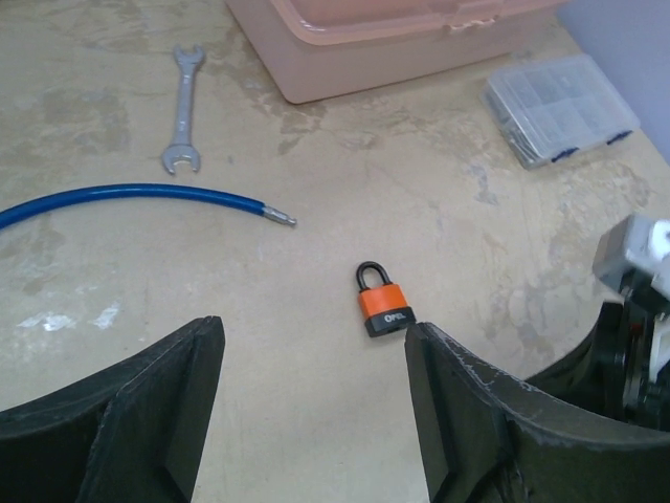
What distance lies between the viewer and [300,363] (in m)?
0.395

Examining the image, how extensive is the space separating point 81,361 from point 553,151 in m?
0.550

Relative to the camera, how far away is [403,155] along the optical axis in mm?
530

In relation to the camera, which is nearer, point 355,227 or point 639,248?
point 639,248

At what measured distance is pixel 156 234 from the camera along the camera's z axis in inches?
16.05

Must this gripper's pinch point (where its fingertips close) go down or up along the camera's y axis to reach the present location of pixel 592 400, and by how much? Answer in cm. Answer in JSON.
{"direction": "down", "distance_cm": 6.7}

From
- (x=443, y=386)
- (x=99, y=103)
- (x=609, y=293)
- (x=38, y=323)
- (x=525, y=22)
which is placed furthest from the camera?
(x=525, y=22)

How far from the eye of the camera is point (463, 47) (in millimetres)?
550

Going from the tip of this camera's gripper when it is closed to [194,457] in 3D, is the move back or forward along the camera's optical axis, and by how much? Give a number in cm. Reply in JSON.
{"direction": "back", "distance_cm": 2.9}

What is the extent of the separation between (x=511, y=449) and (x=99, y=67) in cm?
52.9

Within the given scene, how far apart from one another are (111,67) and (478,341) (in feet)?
1.552

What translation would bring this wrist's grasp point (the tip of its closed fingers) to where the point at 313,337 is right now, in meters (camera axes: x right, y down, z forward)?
(-0.012, 0.053, 0.260)

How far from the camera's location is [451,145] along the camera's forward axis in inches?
22.01

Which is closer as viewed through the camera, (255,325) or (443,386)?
(443,386)

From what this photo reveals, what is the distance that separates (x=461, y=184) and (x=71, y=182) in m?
0.410

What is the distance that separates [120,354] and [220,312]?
8.4 centimetres

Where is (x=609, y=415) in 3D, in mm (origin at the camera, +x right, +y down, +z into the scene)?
(163, 97, 263)

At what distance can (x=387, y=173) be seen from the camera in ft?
1.679

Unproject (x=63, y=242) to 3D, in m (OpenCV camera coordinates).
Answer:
(-0.231, -0.008, 0.381)

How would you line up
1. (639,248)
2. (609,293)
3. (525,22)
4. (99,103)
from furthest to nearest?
(525,22) > (609,293) > (99,103) > (639,248)

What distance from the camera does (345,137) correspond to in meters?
0.517

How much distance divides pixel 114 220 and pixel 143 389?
0.357m

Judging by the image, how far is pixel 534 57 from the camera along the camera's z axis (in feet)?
2.265

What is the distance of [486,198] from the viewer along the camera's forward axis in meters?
0.538

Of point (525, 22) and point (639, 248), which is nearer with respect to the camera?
point (639, 248)

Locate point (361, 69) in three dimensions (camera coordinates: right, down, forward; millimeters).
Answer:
(29, -199, 493)

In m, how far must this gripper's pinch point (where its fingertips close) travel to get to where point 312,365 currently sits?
0.261
